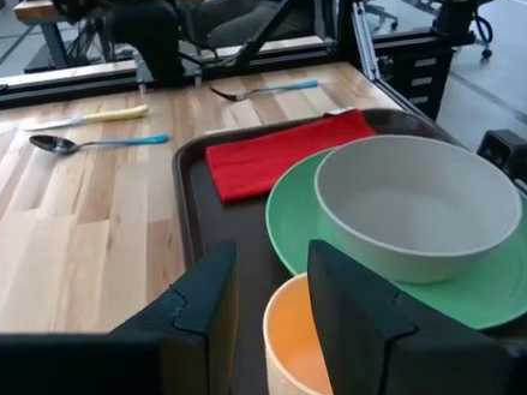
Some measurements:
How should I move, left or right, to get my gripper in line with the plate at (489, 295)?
right
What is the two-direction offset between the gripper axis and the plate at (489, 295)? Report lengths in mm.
right 193 / down 134
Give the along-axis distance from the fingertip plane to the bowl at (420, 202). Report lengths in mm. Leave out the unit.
288
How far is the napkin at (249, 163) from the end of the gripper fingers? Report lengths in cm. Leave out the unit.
40.9
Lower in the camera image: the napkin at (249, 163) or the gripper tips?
the gripper tips
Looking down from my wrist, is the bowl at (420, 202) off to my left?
no
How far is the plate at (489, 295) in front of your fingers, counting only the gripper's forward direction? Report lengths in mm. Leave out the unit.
175
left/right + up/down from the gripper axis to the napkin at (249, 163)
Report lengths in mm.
left 3 / down 84
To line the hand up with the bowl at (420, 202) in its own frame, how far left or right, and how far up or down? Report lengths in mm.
right 178 / down 95
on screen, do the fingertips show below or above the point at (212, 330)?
above
